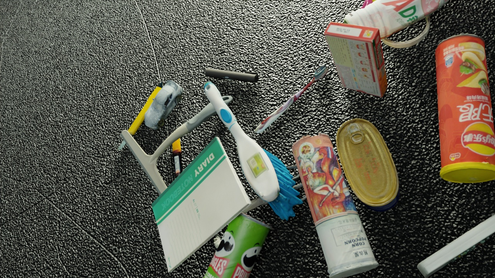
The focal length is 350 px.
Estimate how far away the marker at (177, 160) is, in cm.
75.3
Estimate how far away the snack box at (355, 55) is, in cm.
57.7
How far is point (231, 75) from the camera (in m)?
0.765
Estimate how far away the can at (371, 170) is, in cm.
56.2
